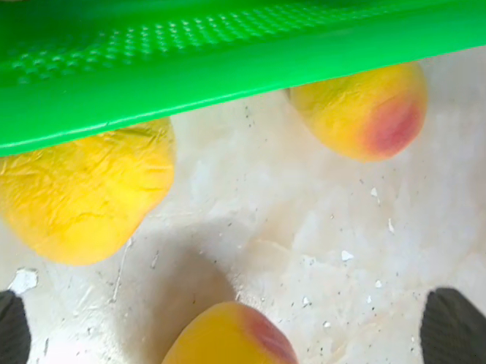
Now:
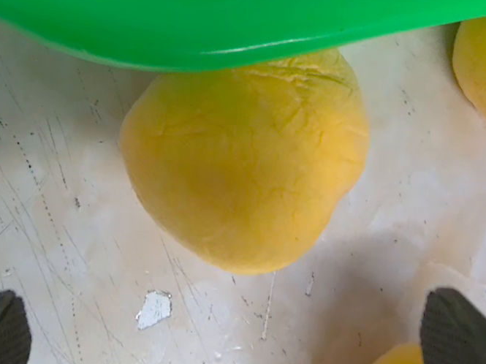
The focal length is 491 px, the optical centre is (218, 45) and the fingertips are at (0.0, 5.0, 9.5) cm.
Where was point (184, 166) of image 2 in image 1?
[18, 197]
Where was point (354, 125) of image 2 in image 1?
[154, 163]
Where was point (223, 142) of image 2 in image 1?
[46, 181]
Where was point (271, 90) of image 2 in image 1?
[85, 143]
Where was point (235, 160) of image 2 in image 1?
[54, 194]
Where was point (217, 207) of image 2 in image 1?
[42, 225]
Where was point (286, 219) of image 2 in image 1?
[93, 233]
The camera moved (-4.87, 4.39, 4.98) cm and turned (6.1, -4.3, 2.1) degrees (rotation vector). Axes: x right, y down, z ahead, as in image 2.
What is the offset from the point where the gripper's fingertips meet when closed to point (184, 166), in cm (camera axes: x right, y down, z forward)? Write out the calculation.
In image 1: (18, 197)
Lens distortion: small
With the camera's turn undone = (18, 197) rotated by (-6.1, 4.3, -2.1) degrees = (59, 258)
Disparity in x = 59 - 184 = -125 px
Pixels from centre = 59 - 218 = -159 px
Depth = (focal length × move right - pixels from centre × move ahead) / disparity = (491 × (-4.87) - (-159) × 4.98) / (-125) = (-2391.17 - (-791.82)) / (-125) = -1599.35 / (-125) = 12.8 cm
Right of the camera ≈ -0.9 cm
Down from the camera ≈ 3.0 cm
From the fingertips = (right, down, depth) - fingertips = (-0.9, 3.0, 12.8) - (0.0, 5.0, 9.5) = (-0.9, -2.0, 3.3) cm
Between the fingers? no
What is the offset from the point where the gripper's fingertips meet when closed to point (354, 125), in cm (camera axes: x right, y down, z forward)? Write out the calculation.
In image 1: (154, 163)
Lens distortion: small
With the camera's turn undone = (154, 163) rotated by (-6.1, 4.3, -2.1) degrees = (195, 221)
Disparity in x = 195 - 354 = -159 px
Pixels from centre = 195 - 218 = -23 px
Depth = (focal length × move right - pixels from centre × move ahead) / disparity = (491 × (-4.87) - (-23) × 4.98) / (-159) = (-2391.17 - (-114.54)) / (-159) = -2276.63 / (-159) = 14.3 cm
Right of the camera = (x - centre x) × depth / focal length = (354 - 218) × 14.3 / 491 = 4.0 cm
Down from the camera = (y - centre y) × depth / focal length = (125 - 45) × 14.3 / 491 = 2.3 cm
From the fingertips = (right, down, depth) - fingertips = (4.0, 2.3, 14.3) - (0.0, 5.0, 9.5) = (4.0, -2.7, 4.8) cm
Between the fingers? no
